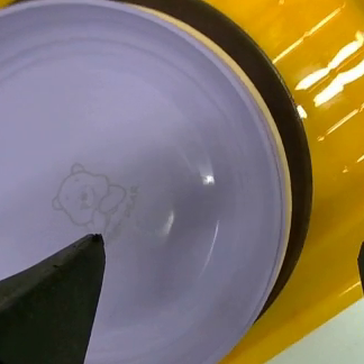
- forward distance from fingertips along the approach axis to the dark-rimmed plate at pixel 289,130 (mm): 85
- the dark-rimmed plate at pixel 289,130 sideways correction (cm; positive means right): 2.9
